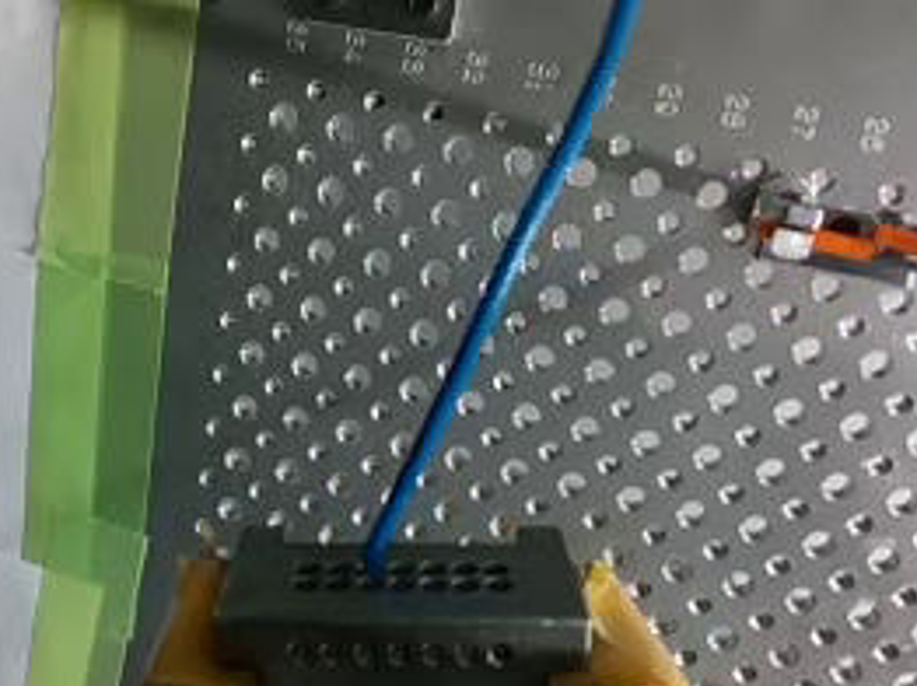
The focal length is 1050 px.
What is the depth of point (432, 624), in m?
0.12
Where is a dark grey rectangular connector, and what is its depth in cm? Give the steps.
Pixel: (446, 638)
Edges: (218, 619), (586, 619)
Span in pixels = 586 - 218 = 368 px
Actual span ~ 4.1 cm
Distance = focal length * actual span / span in pixels = 1050 * 4.1 / 368 = 11.7 cm
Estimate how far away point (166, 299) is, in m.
0.38
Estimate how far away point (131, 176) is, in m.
0.37
